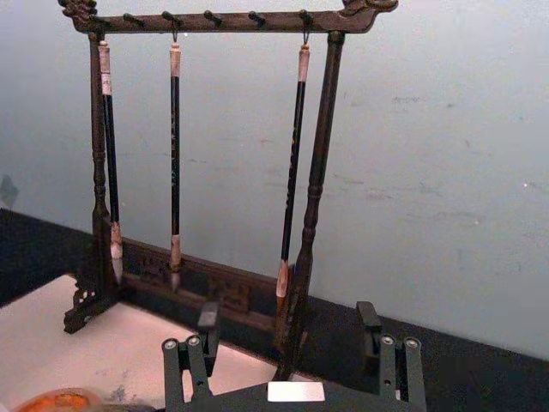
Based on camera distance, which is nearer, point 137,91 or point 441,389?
point 441,389

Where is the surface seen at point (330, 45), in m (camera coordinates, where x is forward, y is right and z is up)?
(0.259, 0.045, 0.123)

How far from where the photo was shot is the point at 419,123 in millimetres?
393

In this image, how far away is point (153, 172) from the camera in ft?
1.850

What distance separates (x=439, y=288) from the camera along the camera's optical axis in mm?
434

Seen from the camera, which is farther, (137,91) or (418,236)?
(137,91)

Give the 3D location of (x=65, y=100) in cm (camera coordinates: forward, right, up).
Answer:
(60.1, -37.2, 19.0)

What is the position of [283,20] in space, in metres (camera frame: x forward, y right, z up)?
(0.264, 0.009, 0.146)

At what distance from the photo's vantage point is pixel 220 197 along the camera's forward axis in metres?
0.526

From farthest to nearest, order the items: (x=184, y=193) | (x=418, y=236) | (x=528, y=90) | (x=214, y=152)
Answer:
1. (x=184, y=193)
2. (x=214, y=152)
3. (x=418, y=236)
4. (x=528, y=90)

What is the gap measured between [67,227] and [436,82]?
2.277ft

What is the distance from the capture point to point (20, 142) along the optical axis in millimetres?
680

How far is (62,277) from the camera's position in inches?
19.30

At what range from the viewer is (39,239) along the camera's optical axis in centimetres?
61.8

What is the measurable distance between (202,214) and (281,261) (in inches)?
10.64

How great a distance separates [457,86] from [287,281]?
28.2 cm

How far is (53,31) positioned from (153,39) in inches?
8.42

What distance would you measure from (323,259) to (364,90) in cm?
23.4

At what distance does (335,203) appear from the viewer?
458 mm

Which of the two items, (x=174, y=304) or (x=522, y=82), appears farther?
(x=174, y=304)

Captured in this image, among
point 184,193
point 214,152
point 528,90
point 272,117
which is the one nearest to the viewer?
point 528,90

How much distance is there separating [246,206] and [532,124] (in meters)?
0.362

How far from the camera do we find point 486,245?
1.313ft
